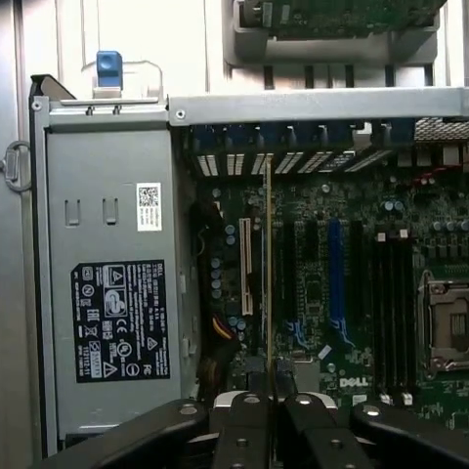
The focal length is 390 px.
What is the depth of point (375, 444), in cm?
9.1
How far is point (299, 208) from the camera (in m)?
0.354
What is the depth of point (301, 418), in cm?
9.4
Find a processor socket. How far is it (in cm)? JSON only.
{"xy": [460, 337], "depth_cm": 35.4}
